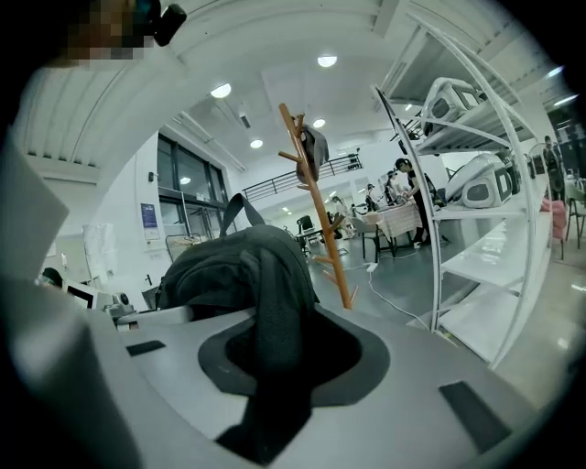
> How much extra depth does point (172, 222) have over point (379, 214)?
about 0.82 m
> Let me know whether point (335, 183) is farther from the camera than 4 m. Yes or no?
yes
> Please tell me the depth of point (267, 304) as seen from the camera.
about 0.09 m
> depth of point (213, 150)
about 4.24 m
